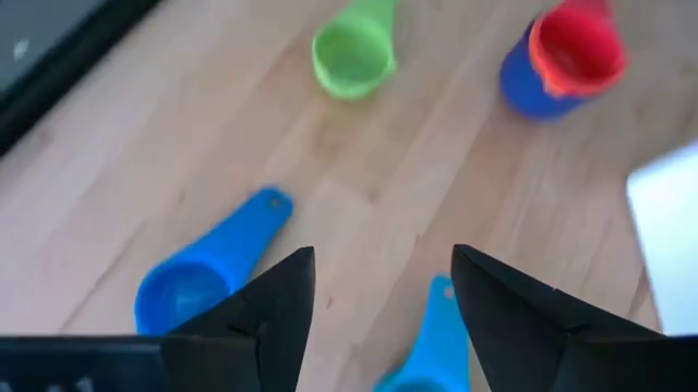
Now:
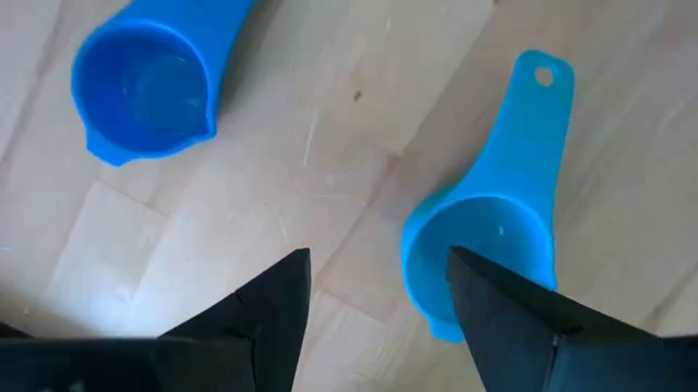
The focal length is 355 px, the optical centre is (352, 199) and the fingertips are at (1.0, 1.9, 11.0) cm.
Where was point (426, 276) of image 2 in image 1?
out of view
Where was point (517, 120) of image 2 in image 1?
[434, 321]
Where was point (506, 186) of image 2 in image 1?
[435, 371]
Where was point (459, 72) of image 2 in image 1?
[396, 286]
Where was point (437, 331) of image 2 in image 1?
out of view
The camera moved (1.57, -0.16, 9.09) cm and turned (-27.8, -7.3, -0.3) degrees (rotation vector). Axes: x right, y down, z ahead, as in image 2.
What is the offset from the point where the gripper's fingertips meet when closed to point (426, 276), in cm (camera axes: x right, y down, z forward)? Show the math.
In image 1: out of view, so can't triangulate
Depth by eye ≈ 17.3 cm
Right of the camera = (x − centre x) × depth ÷ focal length = (426 − 352) × 17.3 ÷ 355 = 3.6 cm
Down from the camera = (y − centre y) × depth ÷ focal length = (276 − 199) × 17.3 ÷ 355 = 3.8 cm
From the fingertips = (right, down, depth) − fingertips = (3.6, 3.8, 17.3) − (1.0, 1.9, 11.0) = (2.6, 1.9, 6.3) cm
Between the fingers? no
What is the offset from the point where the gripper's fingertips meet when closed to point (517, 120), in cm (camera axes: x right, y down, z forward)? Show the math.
In image 1: (434, 321)
Lens distortion: small
Corrected for the turn = (434, 321) rotated by (27.8, 7.3, 0.3) degrees = (479, 145)
Disparity in x = 479 − 517 = -38 px
Pixels from centre = 479 − 352 = 127 px
Depth = (focal length × move right − pixels from centre × move ahead) ÷ disparity = (355 × 1.57 − 127 × 9.09) ÷ (-38) = (557.35 − 1154.43) ÷ (-38) = -597.08 ÷ (-38) = 15.7 cm
Right of the camera = (x − centre x) × depth ÷ focal length = (517 − 352) × 15.7 ÷ 355 = 7.3 cm
Down from the camera = (y − centre y) × depth ÷ focal length = (120 − 199) × 15.7 ÷ 355 = -3.5 cm
From the fingertips = (right, down, depth) − fingertips = (7.3, -3.5, 15.7) − (1.0, 1.9, 11.0) = (6.3, -5.4, 4.7) cm
Between the fingers? no
